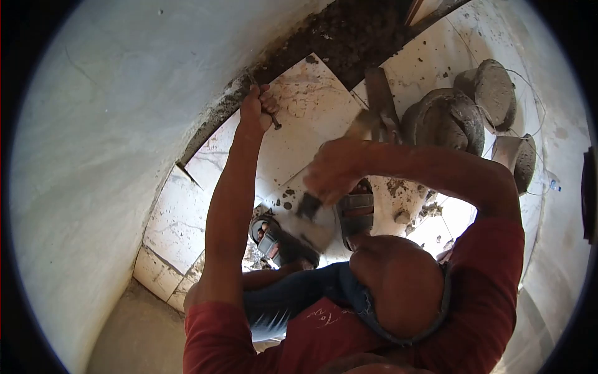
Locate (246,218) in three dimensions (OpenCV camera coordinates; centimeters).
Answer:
(-10.2, 4.1, 33.0)

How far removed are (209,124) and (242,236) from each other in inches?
14.17

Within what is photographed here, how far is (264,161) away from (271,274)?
11.45 inches

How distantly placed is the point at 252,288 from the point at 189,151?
445mm

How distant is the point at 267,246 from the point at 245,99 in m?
0.42

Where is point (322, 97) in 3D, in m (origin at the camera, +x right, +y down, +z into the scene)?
(0.044, -0.242, 0.433)

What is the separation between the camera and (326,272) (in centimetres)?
45.9

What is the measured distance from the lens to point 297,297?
1.226 ft

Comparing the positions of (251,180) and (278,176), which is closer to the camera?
(251,180)

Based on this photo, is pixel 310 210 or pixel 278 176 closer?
pixel 310 210

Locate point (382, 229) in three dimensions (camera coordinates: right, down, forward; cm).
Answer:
(27.1, 11.8, 61.7)

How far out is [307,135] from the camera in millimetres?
472

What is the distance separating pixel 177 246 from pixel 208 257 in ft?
1.82

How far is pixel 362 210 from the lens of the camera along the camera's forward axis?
504 mm

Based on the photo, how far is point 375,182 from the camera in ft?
1.76

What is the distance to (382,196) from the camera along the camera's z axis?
22.04 inches

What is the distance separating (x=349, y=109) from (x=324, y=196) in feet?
0.82

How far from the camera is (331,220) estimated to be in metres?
0.59

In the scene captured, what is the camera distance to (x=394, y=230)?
2.040 feet

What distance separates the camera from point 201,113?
37.6 centimetres
